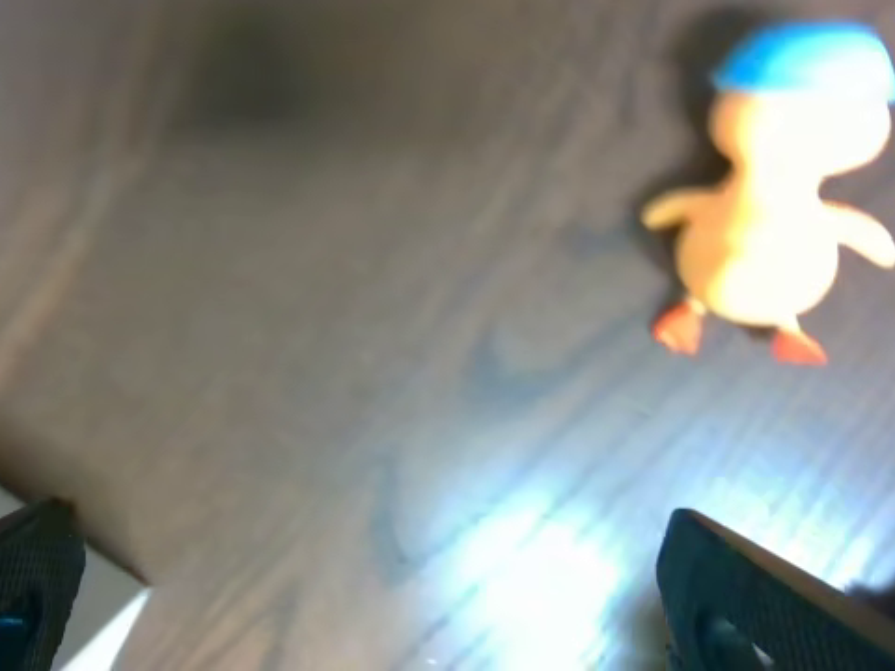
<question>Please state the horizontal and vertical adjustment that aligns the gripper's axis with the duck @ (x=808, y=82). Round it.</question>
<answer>Right: 15 centimeters / up: 6 centimeters</answer>
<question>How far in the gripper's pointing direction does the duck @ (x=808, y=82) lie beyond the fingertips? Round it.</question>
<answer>14 centimeters</answer>
